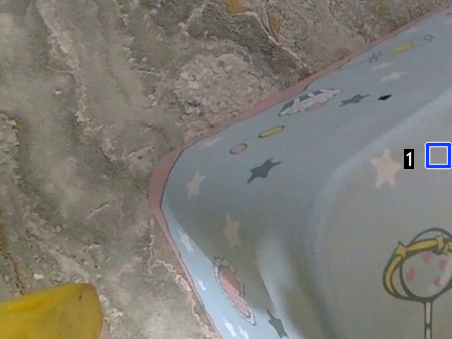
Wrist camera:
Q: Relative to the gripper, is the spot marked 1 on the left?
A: No
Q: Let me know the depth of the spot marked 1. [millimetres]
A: 80 millimeters
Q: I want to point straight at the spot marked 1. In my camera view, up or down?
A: Up
